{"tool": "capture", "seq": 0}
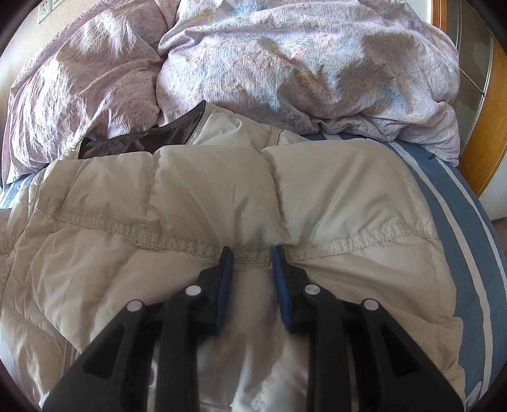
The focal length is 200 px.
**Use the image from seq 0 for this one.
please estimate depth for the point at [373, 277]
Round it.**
about 9cm

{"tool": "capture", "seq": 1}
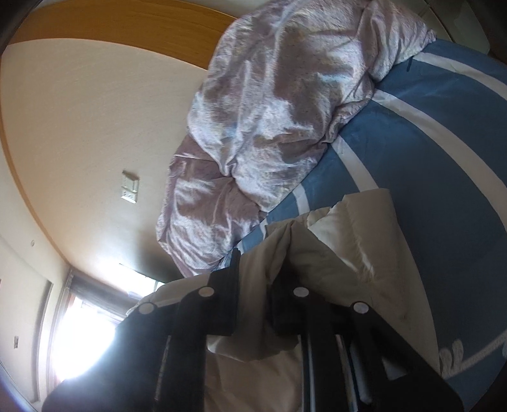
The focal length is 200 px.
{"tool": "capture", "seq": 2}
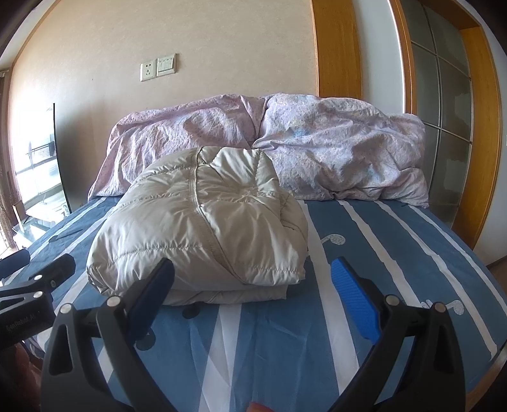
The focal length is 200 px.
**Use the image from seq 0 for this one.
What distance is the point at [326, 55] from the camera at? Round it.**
about 17cm

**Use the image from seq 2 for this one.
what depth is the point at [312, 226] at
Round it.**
about 40cm

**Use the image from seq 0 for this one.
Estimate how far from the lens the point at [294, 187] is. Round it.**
about 13cm

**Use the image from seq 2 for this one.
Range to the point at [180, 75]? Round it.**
about 58cm

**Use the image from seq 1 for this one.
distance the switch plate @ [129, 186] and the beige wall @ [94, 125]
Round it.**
about 33cm

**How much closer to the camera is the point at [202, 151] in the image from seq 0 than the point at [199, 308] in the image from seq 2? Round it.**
8cm

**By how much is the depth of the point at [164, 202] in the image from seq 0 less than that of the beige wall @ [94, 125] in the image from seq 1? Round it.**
41cm

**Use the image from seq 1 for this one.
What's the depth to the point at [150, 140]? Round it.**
about 59cm

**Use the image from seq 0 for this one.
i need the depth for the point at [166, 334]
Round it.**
about 5cm

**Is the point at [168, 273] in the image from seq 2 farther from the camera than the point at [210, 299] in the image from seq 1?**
yes

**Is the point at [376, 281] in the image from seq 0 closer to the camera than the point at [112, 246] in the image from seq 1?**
yes

